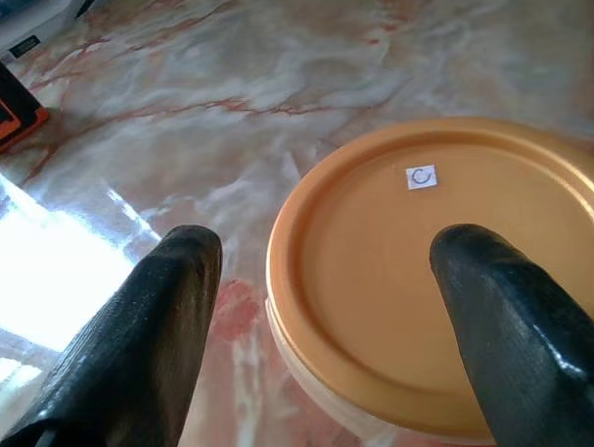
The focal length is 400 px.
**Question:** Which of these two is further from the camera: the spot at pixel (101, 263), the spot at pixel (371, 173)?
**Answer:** The spot at pixel (101, 263)

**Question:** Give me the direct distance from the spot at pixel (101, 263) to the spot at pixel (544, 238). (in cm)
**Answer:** 26.0 centimetres

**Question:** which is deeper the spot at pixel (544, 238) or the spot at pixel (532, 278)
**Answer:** The spot at pixel (544, 238)

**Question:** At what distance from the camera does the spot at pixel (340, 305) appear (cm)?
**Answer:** 13.9 centimetres

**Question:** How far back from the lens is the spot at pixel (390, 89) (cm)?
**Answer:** 30.0 centimetres

